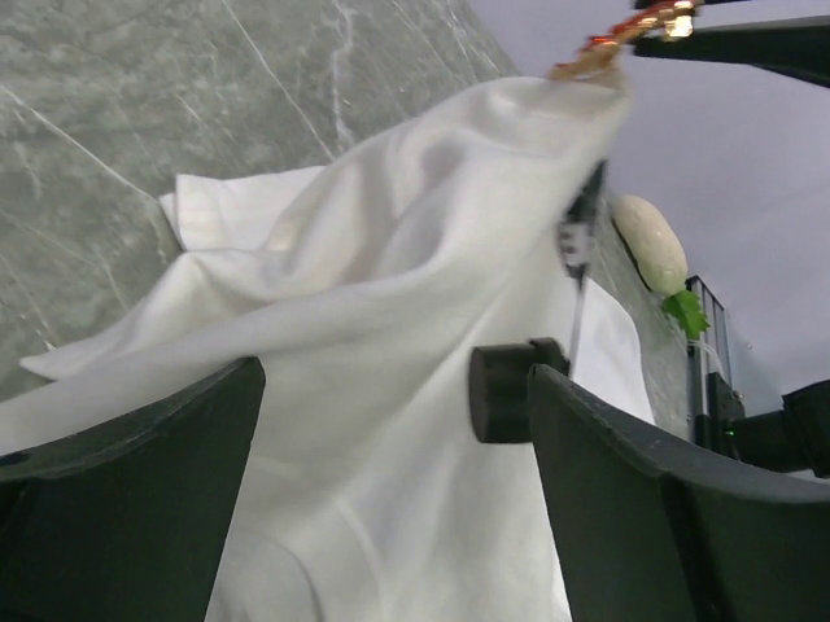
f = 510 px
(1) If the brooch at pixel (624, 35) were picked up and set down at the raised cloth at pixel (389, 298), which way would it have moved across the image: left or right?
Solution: left
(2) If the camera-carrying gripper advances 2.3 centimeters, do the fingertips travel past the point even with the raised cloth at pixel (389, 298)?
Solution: Yes.
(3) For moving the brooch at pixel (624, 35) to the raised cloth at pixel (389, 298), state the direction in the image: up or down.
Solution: down
